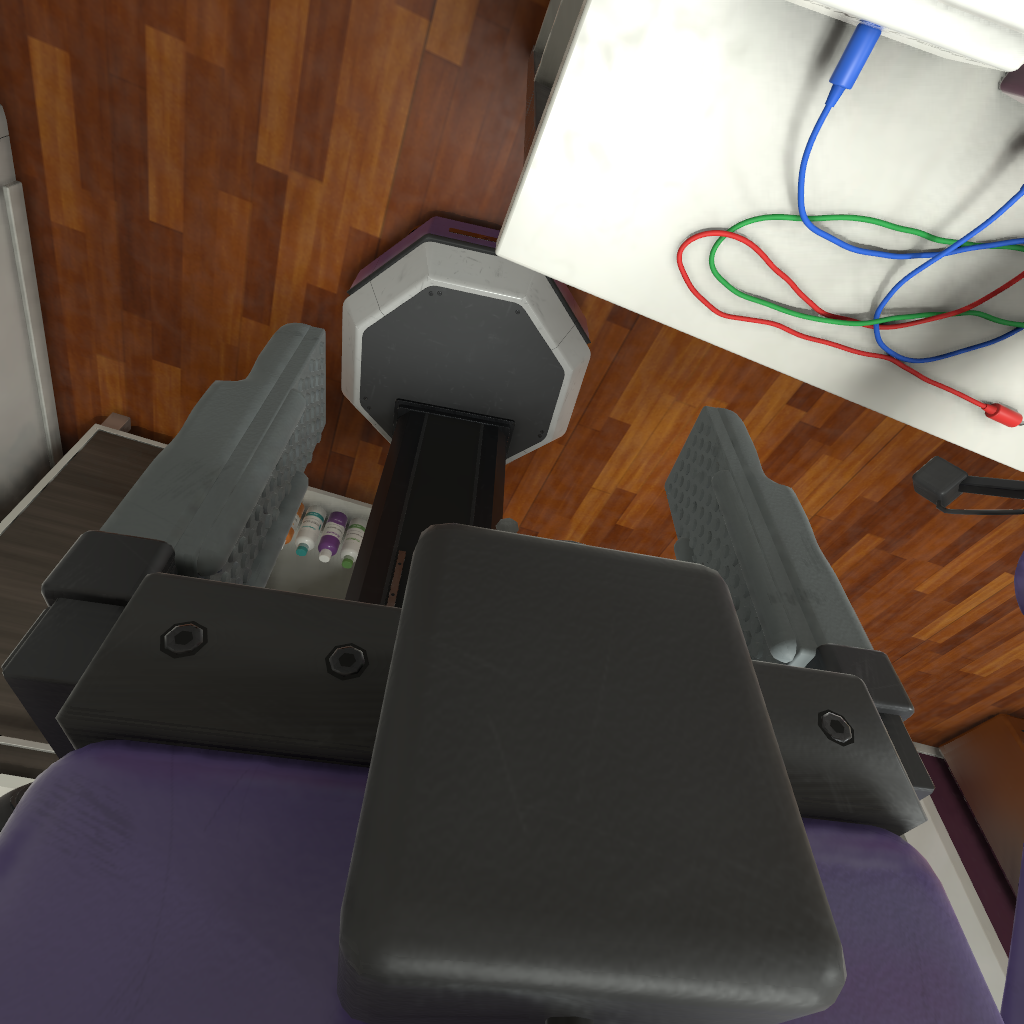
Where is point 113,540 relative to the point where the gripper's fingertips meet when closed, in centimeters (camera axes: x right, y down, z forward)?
(-5.5, 3.0, -7.3)

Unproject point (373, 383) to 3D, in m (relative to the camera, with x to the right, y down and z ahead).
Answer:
(-0.277, -0.257, 1.190)

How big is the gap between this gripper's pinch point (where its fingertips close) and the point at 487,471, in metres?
0.96

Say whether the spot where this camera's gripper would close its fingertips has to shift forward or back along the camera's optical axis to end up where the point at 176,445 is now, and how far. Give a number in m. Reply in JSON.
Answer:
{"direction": "back", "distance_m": 0.055}

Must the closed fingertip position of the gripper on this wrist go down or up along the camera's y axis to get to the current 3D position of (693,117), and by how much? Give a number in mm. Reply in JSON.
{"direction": "up", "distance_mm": 238}

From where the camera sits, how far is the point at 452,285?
1.05m

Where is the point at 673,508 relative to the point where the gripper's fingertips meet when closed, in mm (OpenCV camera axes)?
(43, 25, 3)

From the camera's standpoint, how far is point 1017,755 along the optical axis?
2313mm

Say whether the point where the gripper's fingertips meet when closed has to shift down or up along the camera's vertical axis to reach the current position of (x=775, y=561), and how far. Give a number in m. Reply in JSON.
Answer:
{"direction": "down", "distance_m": 0.035}

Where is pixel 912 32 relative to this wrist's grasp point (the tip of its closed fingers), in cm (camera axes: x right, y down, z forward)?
(20.8, -22.3, 15.2)

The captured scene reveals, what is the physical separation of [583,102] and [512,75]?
2.710 ft

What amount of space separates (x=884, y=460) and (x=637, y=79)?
1525 millimetres

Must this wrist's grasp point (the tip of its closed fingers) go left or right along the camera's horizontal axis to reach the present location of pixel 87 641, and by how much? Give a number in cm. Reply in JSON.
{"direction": "left", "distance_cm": 5.2}

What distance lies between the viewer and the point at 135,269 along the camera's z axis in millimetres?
1298

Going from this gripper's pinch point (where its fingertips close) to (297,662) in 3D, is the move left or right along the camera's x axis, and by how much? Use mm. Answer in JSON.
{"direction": "left", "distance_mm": 24}

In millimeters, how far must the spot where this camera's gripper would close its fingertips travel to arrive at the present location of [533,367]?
1034

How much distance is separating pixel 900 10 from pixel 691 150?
13.1cm

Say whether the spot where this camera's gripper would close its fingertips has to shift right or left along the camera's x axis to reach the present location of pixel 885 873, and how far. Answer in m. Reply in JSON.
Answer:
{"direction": "right", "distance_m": 0.039}

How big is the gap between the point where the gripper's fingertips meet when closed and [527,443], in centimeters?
113.1

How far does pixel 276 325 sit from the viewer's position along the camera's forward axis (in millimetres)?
1378
